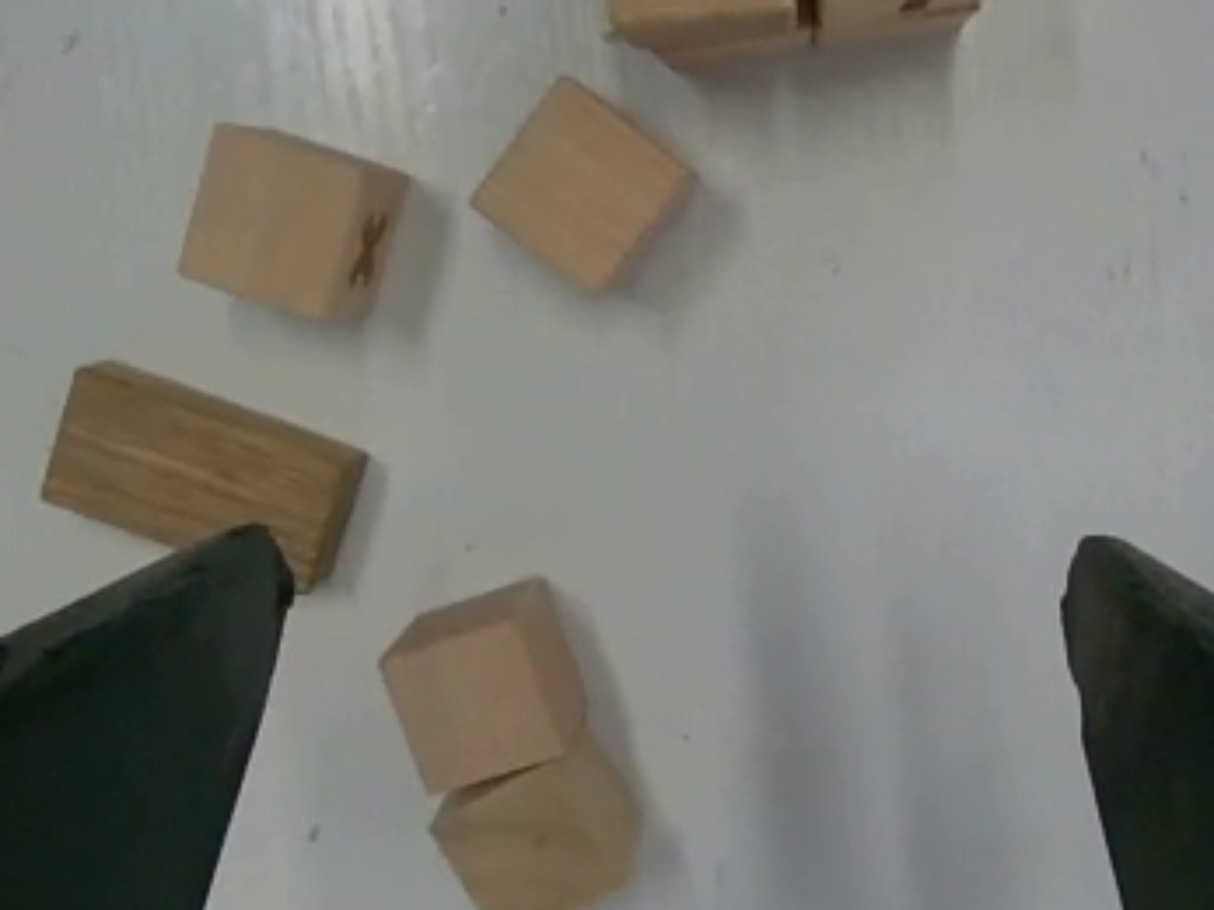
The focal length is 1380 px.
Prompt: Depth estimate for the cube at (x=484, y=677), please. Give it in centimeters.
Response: The cube at (x=484, y=677) sits about 26.6 centimeters away.

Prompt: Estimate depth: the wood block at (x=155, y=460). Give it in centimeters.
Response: Depth: 27.9 centimeters.

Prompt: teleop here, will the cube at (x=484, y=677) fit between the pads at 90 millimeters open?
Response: yes

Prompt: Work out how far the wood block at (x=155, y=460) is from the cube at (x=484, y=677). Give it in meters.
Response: Somewhere around 0.082 meters.

